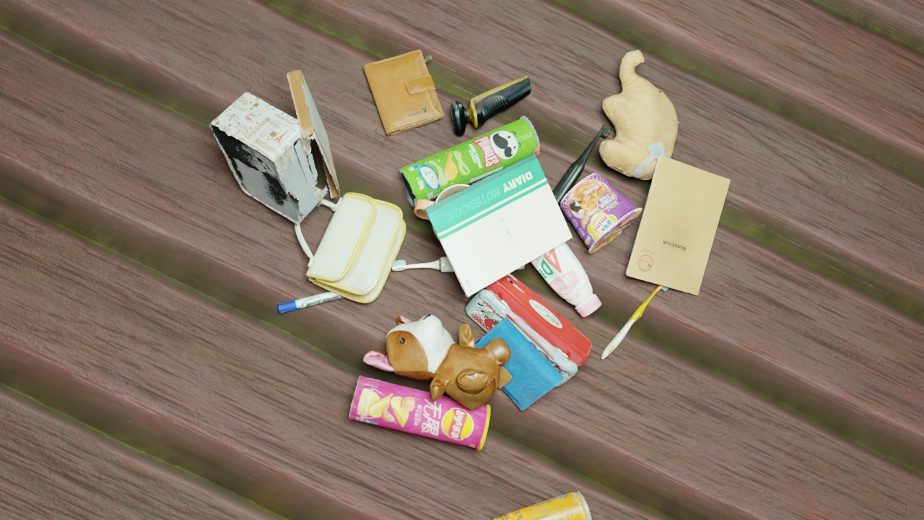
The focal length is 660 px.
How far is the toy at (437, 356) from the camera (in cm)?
101.0
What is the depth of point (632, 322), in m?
1.114
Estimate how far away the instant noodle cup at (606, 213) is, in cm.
110.6
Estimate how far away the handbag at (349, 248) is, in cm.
106.7
